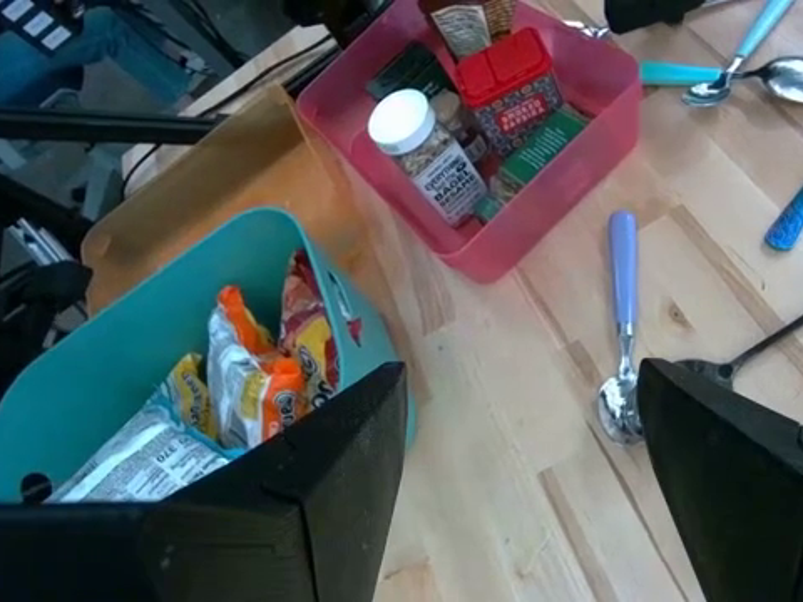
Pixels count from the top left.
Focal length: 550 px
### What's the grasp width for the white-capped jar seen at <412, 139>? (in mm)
39 mm

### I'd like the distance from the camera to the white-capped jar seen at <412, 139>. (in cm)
35.0 cm

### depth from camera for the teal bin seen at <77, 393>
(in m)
0.407 m

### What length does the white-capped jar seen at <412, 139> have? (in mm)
98 mm

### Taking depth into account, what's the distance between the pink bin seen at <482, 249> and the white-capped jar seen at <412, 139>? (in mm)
84 mm

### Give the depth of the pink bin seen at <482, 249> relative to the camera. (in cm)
36.1 cm

